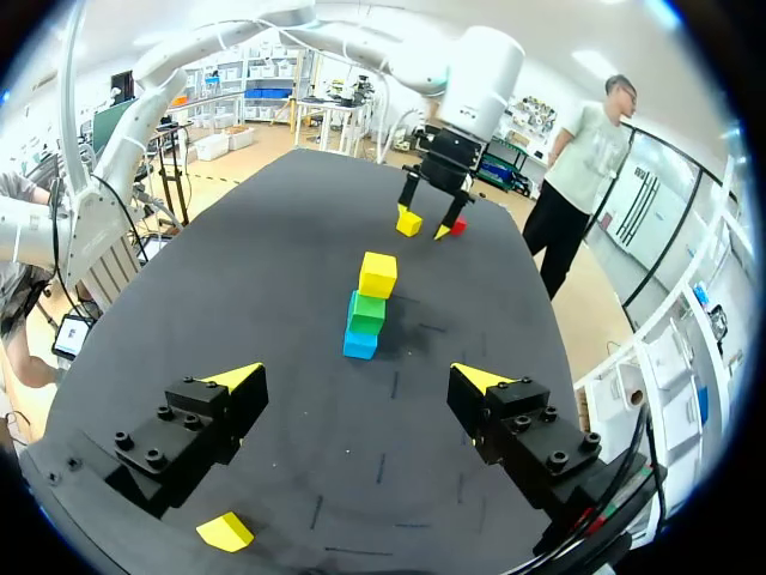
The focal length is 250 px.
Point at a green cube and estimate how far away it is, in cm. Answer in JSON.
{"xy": [365, 310], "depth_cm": 23.3}
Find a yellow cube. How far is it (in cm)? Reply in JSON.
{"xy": [378, 268], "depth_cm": 23.1}
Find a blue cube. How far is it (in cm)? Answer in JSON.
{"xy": [360, 346], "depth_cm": 24.6}
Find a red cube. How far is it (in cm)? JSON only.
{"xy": [463, 224], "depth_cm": 46.5}
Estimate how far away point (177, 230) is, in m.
1.30
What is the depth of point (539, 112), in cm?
253.5
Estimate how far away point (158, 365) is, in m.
0.19
